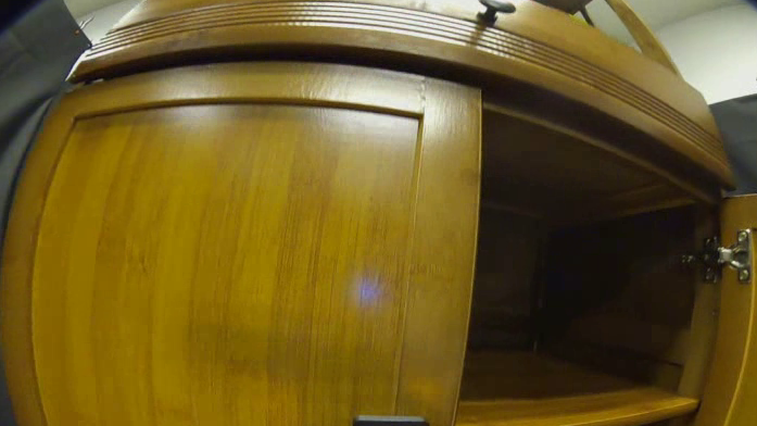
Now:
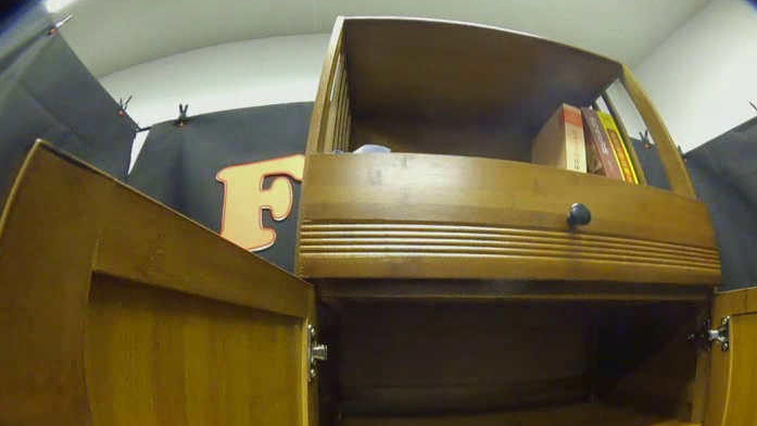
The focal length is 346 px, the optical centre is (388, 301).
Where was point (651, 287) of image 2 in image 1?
[634, 143]
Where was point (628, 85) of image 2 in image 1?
[612, 1]
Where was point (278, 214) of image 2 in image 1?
hidden
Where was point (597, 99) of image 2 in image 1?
[577, 13]
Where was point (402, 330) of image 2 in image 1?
hidden
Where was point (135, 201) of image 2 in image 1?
moved
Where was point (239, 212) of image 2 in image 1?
hidden
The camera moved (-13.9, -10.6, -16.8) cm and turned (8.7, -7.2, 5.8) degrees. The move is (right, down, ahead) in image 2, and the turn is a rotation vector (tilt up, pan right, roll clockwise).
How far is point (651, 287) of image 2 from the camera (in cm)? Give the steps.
Same point in image 1: (634, 143)
Lens distortion: too large to triangulate
Depth by eye ≈ 35.0 cm
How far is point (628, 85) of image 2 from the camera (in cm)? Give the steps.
Same point in image 1: (612, 1)
Lens distortion: too large to triangulate
Depth by eye ≈ 46.1 cm
